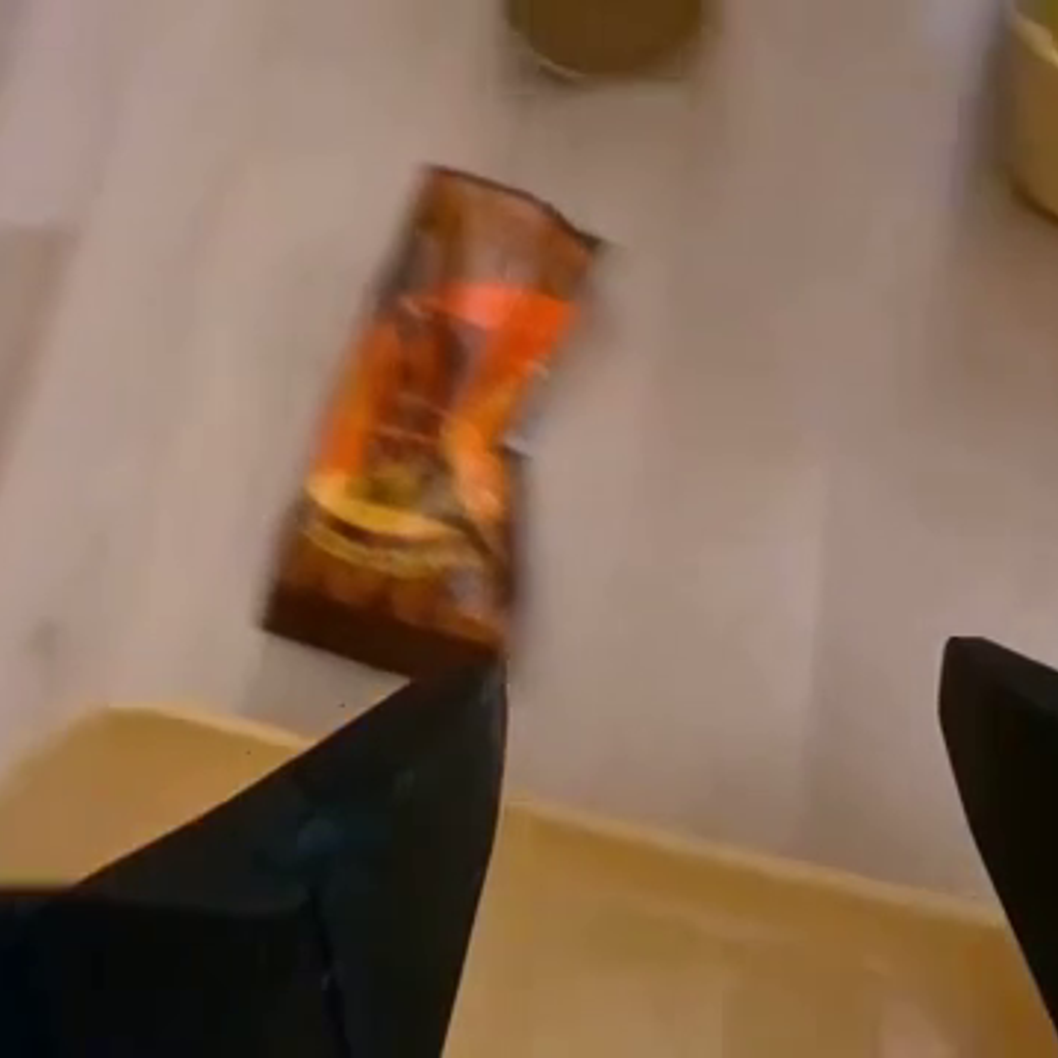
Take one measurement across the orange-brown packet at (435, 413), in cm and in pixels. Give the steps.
True size ≈ 12.0 cm
Opposite edges: (377, 667), (489, 182)
Size in pixels = √((489 - 377)² + (667 - 182)²) = 498 px
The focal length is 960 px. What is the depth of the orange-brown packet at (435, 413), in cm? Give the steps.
Distance = focal length × true size / size in pixels = 960 × 12.0 / 498 = 23.1 cm
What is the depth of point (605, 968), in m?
0.214
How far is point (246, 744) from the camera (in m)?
0.176
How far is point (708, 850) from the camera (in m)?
0.217
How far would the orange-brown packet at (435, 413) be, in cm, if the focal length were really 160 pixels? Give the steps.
Distance = focal length × true size / size in pixels = 160 × 12.0 / 498 = 3.9 cm
